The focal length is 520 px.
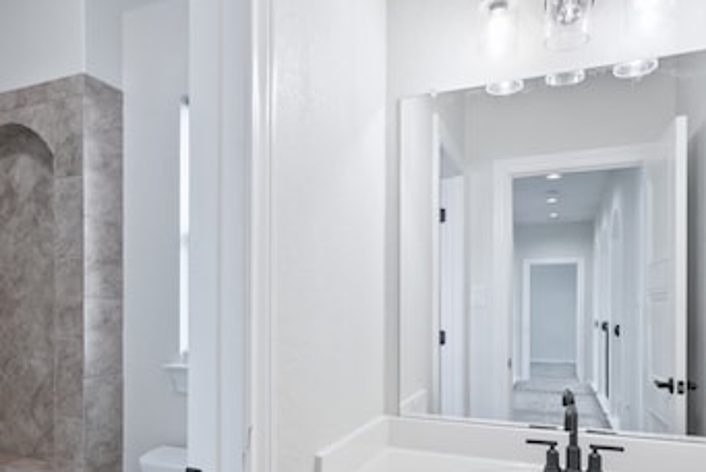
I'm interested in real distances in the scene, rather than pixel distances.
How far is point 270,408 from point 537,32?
1404 millimetres

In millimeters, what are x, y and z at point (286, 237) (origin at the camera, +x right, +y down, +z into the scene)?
(-142, 8, 1075)

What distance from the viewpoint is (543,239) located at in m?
1.71

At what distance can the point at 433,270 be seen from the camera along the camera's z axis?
177 centimetres

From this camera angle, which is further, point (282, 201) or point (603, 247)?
point (603, 247)

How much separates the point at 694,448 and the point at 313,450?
3.34 feet

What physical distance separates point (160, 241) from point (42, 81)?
2.54ft

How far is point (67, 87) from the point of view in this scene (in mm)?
2034

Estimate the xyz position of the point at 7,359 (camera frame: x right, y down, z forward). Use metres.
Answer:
(-1.52, 0.54, 2.11)

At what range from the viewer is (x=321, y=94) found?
130 centimetres

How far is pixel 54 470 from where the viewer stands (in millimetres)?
1866

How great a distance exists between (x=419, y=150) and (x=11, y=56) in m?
1.72

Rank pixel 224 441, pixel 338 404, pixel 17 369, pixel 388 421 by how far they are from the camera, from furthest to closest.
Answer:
pixel 17 369, pixel 388 421, pixel 338 404, pixel 224 441

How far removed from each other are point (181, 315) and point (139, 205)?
0.49m

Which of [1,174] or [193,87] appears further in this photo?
[1,174]

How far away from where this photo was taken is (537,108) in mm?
1707

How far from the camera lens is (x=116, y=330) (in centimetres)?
204

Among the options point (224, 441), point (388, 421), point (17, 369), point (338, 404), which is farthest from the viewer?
point (17, 369)

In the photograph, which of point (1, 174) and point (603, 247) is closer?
point (603, 247)

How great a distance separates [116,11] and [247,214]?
1.74 meters

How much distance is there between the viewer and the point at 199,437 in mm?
924

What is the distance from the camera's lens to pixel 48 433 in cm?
198

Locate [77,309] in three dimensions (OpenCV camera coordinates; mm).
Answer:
(-1076, 290, 1924)
